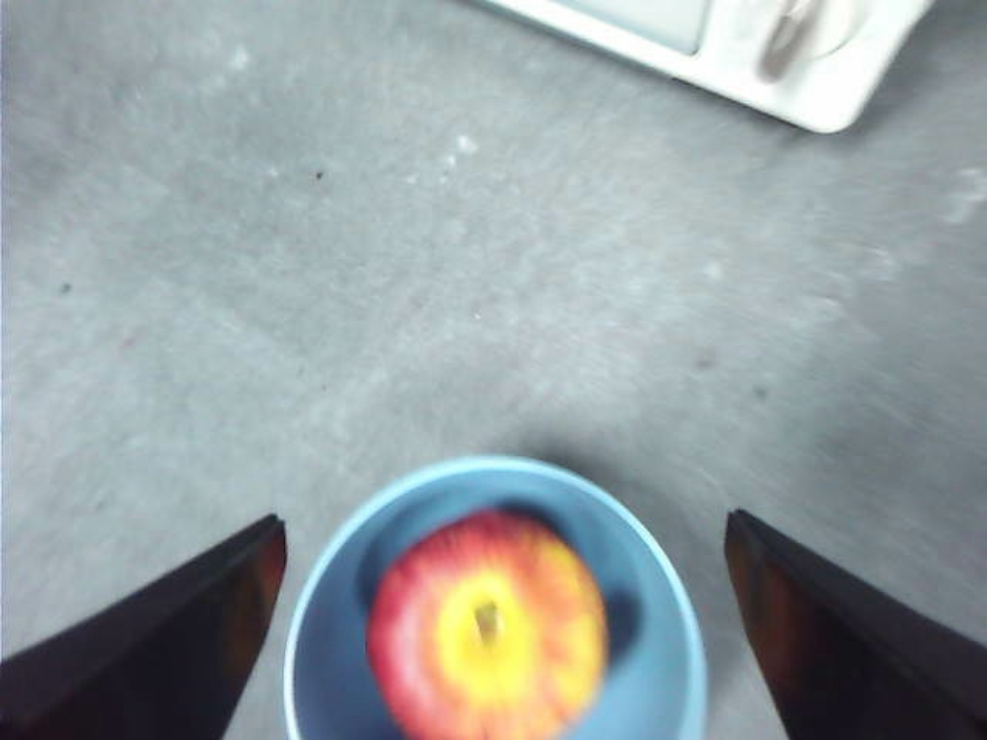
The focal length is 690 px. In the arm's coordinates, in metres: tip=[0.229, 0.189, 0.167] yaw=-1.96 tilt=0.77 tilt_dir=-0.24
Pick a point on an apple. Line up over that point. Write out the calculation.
Apple: at (489, 626)
Spot straight below the gripper: (544, 578)
Offset right in the picture ~ -0.015 m
Offset up in the picture ~ -0.013 m
Picture right, in the arm's axes = (cos(yaw), sin(yaw)) = (cos(-1.96), sin(-1.96)) = (-0.379, -0.925)
Picture up, in the arm's axes = (-sin(yaw), cos(yaw)) = (0.925, -0.379)
Move = offset right * picture right + offset up * picture up = -0.015 * (-0.379, -0.925) + (-0.013) * (0.925, -0.379) = (-0.006, 0.019) m
Goal = tip + move = (0.229, 0.189) + (-0.006, 0.019) = (0.223, 0.208) m
Distance to move = sqrt((-0.006)**2 + 0.019**2) = 0.01992 m
Already lined up (within 0.02 m)? 0.01992 < 0.02, so yes
